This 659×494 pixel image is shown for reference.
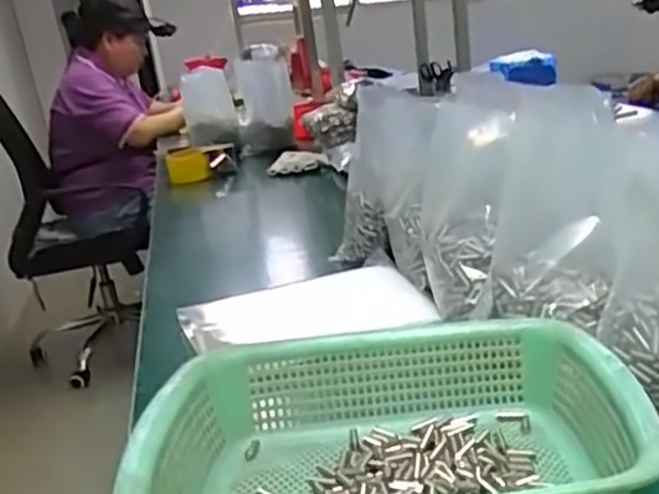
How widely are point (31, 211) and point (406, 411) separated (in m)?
2.10

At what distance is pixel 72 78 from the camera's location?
87.45 inches

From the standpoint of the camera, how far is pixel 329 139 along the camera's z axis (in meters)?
1.65

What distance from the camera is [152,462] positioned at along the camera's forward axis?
0.42 meters

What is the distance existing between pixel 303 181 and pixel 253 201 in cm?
11.1

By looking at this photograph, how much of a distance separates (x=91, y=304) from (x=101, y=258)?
207 millimetres

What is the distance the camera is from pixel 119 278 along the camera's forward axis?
2.53 m

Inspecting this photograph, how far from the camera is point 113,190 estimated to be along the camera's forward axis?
2291 millimetres

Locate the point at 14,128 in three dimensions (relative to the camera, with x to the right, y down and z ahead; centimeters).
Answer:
(-91.0, -34.5, 225.1)

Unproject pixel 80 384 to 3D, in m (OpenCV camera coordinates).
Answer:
(-0.798, 0.449, 2.431)

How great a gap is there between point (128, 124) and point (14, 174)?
1.253ft

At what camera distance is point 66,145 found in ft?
7.42

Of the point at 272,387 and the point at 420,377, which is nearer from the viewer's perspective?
the point at 420,377

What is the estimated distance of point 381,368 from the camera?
0.54m

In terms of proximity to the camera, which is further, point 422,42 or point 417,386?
point 422,42

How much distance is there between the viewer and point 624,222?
52.8 centimetres

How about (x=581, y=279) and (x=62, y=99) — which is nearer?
(x=581, y=279)

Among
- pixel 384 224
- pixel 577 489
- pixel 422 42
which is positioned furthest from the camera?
pixel 422 42

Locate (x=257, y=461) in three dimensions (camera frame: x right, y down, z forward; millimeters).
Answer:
(-51, 154, 515)

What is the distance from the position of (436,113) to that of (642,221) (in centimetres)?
32.6

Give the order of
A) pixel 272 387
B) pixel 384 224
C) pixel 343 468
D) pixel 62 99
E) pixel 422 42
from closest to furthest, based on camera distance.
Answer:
pixel 343 468
pixel 272 387
pixel 384 224
pixel 422 42
pixel 62 99

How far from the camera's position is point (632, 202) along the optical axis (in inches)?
20.25

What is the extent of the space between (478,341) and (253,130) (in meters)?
1.33
